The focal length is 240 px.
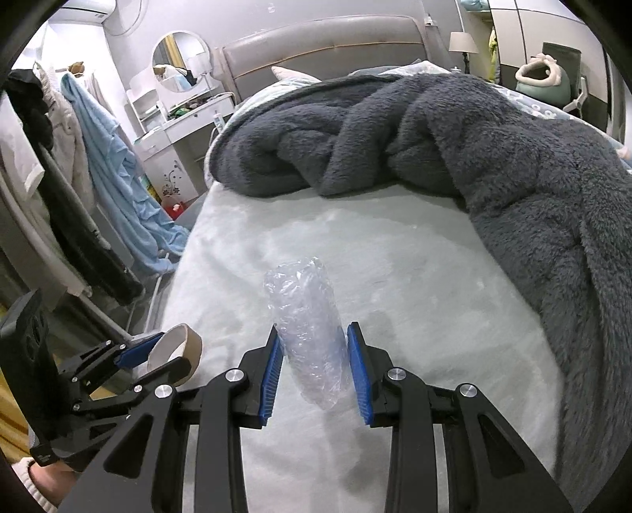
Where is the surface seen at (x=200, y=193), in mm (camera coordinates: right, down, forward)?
(-844, -537, 1596)

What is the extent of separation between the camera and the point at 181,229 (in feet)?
4.107

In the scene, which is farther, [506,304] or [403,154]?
[403,154]

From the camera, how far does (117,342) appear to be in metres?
0.743

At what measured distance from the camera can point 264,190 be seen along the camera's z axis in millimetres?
400

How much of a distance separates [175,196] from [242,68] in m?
1.020

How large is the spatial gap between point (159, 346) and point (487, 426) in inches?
9.07

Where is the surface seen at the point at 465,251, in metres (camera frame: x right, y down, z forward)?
(0.161, -0.015, 0.224)

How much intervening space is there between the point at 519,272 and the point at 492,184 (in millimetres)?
90

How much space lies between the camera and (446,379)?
146 mm

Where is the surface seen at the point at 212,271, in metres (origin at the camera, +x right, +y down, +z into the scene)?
(-0.141, 0.008, 0.312)

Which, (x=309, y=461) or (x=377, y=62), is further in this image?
(x=377, y=62)

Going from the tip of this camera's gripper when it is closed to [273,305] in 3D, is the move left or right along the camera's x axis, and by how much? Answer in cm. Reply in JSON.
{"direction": "left", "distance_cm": 1.9}

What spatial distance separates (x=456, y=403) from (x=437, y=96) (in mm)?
268

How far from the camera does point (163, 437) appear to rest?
0.142 ft

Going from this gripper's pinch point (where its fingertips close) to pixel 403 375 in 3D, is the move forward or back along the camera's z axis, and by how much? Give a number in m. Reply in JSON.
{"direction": "back", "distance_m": 0.055}

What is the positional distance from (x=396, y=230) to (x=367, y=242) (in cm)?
4.0

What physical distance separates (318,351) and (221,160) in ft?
1.518

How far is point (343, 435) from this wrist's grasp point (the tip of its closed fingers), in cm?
8.5

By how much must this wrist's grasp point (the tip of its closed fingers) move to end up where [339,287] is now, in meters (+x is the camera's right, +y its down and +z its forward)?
(0.022, -0.015, 0.106)

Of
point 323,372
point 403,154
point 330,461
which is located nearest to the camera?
point 323,372

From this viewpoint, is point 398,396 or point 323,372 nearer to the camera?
point 398,396

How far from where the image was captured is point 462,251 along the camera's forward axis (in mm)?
225

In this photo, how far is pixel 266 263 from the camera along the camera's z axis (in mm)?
290

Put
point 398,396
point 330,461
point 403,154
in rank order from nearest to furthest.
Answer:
1. point 398,396
2. point 330,461
3. point 403,154

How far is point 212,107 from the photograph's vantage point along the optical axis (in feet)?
3.888

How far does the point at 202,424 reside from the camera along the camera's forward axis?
5.1 cm
